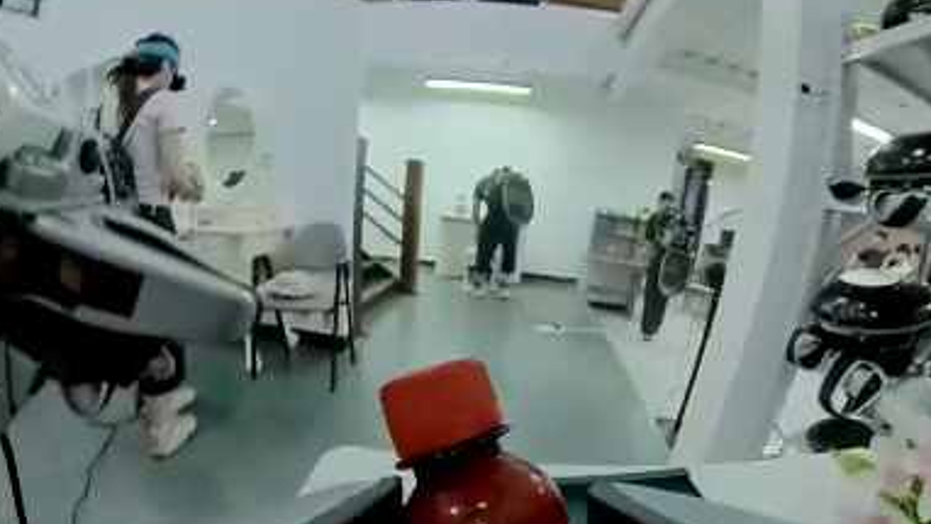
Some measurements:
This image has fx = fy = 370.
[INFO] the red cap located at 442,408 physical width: 3 cm
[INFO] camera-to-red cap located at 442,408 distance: 9 cm
